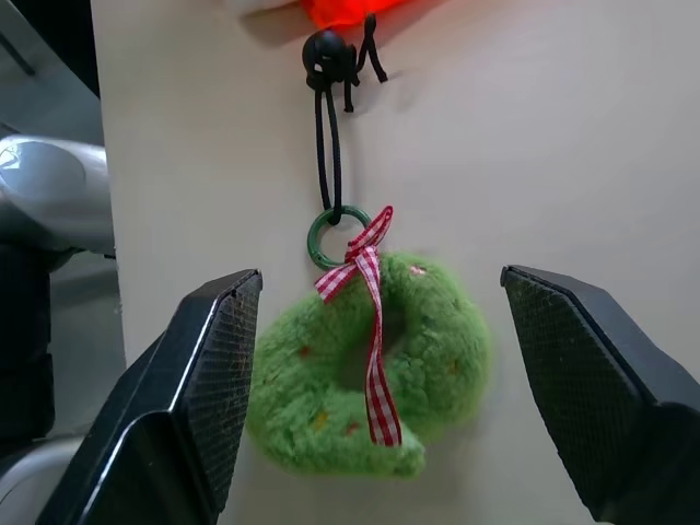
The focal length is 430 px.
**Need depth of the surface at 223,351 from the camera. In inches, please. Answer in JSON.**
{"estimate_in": 3.0}

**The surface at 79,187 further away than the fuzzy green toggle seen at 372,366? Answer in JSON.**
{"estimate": true}

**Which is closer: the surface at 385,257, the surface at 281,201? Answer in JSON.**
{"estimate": "surface at 385,257"}

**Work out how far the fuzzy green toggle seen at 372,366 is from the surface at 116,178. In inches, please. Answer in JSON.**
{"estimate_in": 5.2}

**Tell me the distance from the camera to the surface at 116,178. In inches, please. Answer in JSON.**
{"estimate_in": 6.9}

